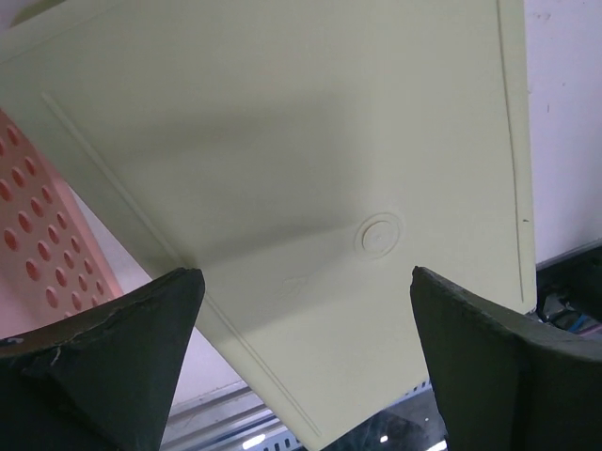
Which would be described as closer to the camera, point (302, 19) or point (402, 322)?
point (302, 19)

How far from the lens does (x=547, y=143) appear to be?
1.033 ft

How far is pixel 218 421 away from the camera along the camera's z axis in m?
0.320

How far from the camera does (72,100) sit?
0.351 feet

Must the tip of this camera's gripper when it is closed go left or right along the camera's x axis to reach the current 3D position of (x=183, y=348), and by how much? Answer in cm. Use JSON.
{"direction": "left", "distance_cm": 4.3}

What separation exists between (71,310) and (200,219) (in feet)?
0.253

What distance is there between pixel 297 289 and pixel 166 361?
0.067 meters

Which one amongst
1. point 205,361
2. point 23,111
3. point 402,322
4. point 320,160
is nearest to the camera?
point 23,111

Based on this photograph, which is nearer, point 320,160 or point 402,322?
point 320,160

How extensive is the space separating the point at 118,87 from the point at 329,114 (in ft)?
0.231

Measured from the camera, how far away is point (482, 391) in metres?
0.087

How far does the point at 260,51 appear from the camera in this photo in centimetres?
11.7

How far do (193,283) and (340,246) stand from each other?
0.065m

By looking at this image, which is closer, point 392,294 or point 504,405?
point 504,405

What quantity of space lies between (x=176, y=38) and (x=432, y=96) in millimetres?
101

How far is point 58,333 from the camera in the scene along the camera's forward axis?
80 mm

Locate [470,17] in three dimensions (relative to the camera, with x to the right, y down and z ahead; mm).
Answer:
(67, -84, 145)

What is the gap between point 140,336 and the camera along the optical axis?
0.329 feet

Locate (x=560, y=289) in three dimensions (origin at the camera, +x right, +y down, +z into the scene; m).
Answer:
(0.298, 0.070, 0.420)

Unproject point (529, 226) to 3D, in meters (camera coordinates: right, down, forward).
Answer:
(0.135, -0.001, 0.217)

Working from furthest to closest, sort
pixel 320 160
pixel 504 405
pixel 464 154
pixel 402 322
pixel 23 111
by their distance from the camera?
pixel 402 322 → pixel 464 154 → pixel 320 160 → pixel 23 111 → pixel 504 405

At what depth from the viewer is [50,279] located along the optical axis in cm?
14.8

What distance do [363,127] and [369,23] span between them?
0.117ft

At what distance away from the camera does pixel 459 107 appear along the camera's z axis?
0.534 feet

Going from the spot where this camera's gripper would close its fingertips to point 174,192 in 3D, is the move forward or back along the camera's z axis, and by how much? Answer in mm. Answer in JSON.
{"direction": "back", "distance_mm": 22}

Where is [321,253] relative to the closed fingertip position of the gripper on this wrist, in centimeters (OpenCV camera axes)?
(0.9, -0.7, 1.4)

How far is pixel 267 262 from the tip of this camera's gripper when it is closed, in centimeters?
1.6
